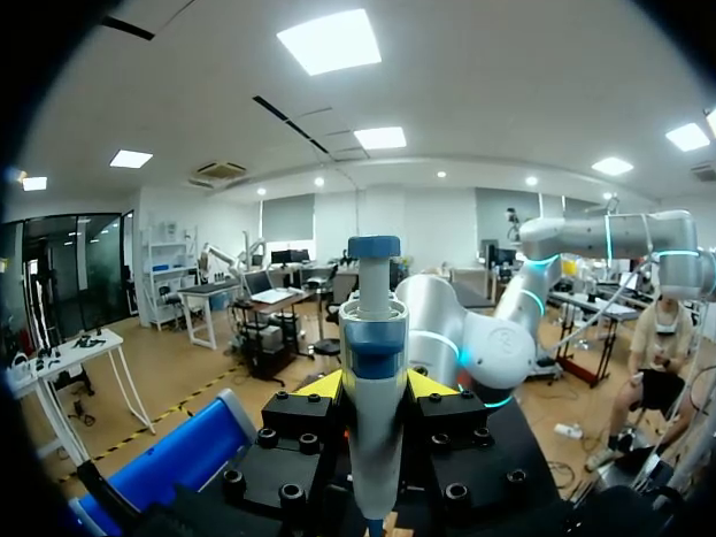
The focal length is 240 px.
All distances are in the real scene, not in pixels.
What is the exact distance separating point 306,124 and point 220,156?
1.50 m

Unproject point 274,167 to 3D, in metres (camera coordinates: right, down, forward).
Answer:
(-1.461, -1.753, 3.799)

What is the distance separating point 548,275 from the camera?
0.46 metres

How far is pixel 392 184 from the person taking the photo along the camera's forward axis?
5101 millimetres

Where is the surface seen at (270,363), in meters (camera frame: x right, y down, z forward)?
(-0.940, 0.999, 2.340)

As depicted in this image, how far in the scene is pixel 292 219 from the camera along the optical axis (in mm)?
5861

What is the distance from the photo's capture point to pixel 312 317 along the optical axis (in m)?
3.96

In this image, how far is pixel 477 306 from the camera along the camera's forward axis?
1666 millimetres

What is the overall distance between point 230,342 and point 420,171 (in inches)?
159.72

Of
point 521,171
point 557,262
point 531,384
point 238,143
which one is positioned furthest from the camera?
point 521,171

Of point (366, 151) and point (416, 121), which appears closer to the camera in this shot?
point (416, 121)

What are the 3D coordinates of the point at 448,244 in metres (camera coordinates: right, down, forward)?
(1.940, -0.532, 4.981)

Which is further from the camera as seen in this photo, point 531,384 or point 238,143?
point 238,143

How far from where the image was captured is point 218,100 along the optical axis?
1.59 metres

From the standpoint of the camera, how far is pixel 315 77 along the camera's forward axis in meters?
1.55

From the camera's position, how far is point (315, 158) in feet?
11.73

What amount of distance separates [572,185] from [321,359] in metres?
5.42

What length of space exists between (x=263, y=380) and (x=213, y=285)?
175.3 centimetres

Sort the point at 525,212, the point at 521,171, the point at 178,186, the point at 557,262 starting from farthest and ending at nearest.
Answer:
the point at 525,212 > the point at 178,186 > the point at 521,171 > the point at 557,262

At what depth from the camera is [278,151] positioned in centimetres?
311.9

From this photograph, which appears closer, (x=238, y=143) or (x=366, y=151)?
(x=238, y=143)

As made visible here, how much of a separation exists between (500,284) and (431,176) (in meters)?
2.41

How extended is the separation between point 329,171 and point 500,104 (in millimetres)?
3012
